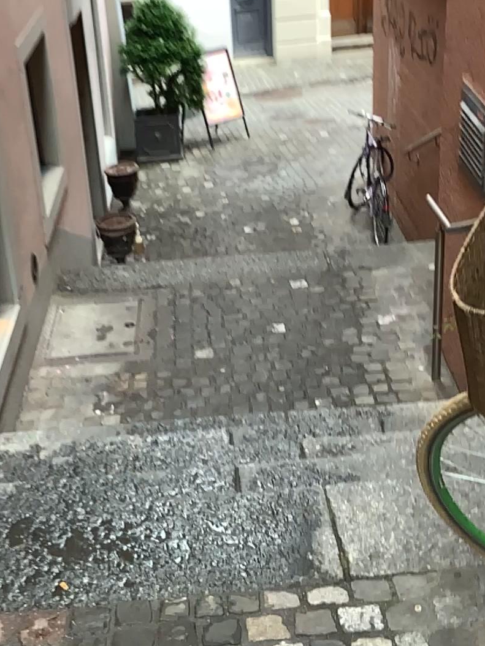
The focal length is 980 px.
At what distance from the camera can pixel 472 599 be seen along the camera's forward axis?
94.0 inches

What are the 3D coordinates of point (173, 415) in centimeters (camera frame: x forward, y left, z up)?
(442, 31, -41)

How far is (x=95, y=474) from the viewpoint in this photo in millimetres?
3168

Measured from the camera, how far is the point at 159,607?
2.43 metres

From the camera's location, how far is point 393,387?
4622mm

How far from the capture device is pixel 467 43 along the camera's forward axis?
4214 millimetres

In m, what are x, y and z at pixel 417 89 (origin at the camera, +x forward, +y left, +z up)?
(4.66, -0.84, 1.13)

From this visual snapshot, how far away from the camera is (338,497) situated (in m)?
2.86

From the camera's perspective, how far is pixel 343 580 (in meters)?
2.48

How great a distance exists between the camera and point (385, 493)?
115 inches

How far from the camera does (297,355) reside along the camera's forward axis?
5.04 metres

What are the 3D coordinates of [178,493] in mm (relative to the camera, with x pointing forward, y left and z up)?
(2975, 192, -503)
